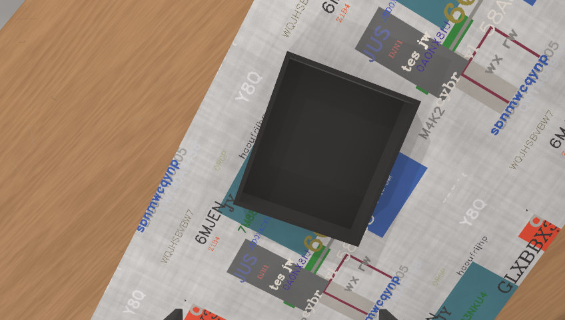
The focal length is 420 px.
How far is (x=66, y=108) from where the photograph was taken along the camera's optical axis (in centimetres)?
36.6

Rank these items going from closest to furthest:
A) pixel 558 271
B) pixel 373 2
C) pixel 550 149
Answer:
pixel 373 2, pixel 550 149, pixel 558 271

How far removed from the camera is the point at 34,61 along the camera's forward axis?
35.7 cm

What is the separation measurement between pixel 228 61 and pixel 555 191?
321 millimetres

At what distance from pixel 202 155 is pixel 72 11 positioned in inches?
6.35

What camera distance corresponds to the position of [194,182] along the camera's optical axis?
38.1cm

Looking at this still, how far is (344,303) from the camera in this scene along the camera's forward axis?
40.8 centimetres

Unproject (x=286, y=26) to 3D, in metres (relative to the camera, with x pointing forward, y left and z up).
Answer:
(0.352, -0.003, 0.113)

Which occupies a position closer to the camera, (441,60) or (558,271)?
(441,60)

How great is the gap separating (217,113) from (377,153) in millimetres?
147

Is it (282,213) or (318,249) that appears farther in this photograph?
(318,249)

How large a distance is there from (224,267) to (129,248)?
0.299ft

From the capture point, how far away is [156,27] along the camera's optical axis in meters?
0.35

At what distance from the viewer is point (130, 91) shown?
1.192 ft

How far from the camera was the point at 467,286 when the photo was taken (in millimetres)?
405

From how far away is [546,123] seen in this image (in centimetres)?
37.1

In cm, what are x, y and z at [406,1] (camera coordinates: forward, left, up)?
(34.8, -10.3, 13.2)

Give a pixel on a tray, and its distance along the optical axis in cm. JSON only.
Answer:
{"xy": [324, 149], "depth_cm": 37.2}
